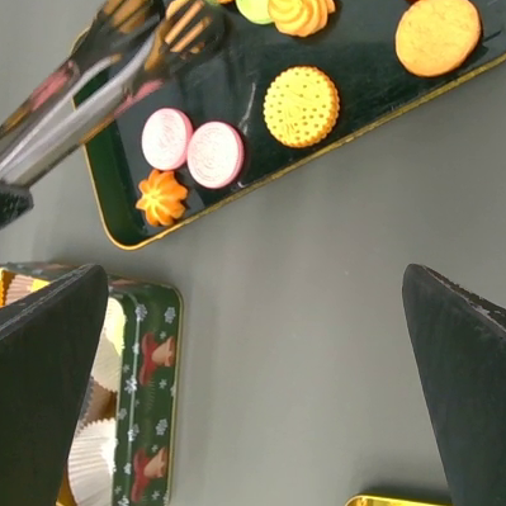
If you listed the objects in the order a Hebrew reader scans a line, which comes first, the orange patterned cookie near (162, 194) or the round orange cookie near (439, 29)? the round orange cookie
Pushing the round orange cookie near (439, 29) over toward the orange swirl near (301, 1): right or left, camera view? left
If you cropped rows off the bottom of the photo one at a time, which of the orange swirl or the orange patterned cookie near (162, 194) would disappear first? the orange patterned cookie
If the orange swirl were nudged slightly to the right in the image, would the gap between it and the orange patterned cookie near (162, 194) in the photo shrink? no
